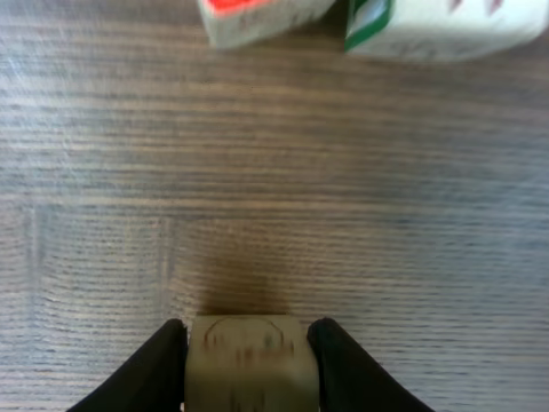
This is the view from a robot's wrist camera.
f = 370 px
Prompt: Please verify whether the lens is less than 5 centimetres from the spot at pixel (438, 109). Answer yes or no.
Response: no

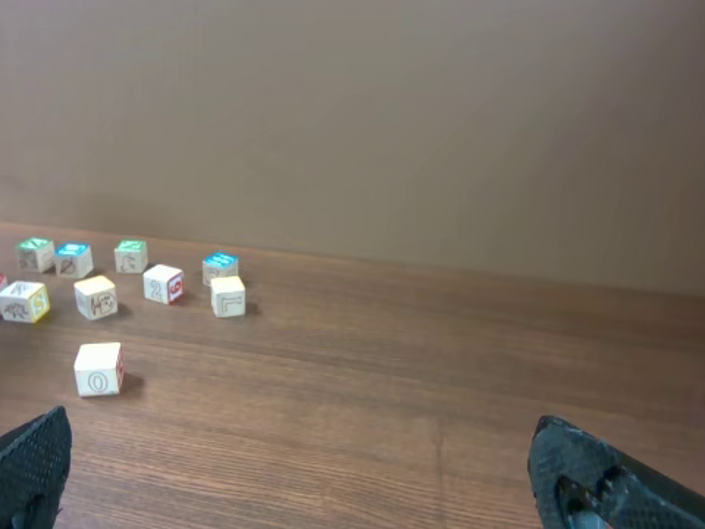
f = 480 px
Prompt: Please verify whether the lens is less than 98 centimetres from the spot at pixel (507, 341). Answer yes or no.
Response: yes

